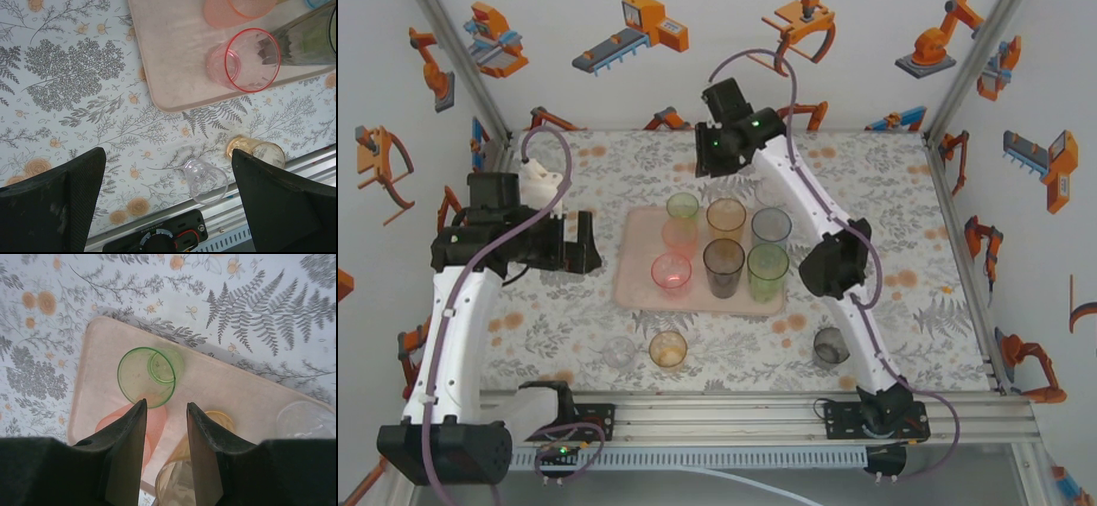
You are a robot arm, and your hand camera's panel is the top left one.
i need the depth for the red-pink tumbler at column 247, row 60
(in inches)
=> 14.2 inches
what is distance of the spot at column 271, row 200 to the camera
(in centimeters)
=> 9.2 centimeters
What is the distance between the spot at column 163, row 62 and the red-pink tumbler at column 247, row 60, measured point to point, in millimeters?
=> 149 millimeters
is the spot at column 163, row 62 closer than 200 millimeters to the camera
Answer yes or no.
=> no
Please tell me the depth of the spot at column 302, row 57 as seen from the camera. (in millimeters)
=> 288 millimeters
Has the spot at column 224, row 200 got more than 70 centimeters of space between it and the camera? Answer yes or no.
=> no
